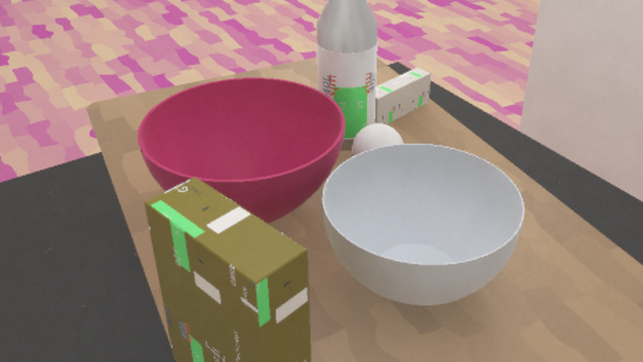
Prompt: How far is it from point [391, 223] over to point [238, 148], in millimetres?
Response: 200

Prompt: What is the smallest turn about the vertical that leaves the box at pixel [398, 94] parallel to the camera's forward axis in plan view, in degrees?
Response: 48

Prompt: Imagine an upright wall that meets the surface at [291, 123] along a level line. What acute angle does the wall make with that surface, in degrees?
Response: 29

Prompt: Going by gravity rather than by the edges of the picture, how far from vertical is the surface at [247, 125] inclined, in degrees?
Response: 31

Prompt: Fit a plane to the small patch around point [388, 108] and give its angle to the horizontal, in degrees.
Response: 90

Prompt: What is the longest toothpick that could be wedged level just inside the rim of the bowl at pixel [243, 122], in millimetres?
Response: 190

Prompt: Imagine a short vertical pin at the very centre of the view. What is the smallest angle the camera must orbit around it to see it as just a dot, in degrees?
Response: 55

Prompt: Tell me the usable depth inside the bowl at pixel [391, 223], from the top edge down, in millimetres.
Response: 83

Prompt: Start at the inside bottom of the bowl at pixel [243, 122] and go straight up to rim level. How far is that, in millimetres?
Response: 91

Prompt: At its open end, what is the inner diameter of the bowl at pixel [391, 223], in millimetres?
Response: 165

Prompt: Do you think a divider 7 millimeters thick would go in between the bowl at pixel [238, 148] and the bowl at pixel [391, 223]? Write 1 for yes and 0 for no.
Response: 1

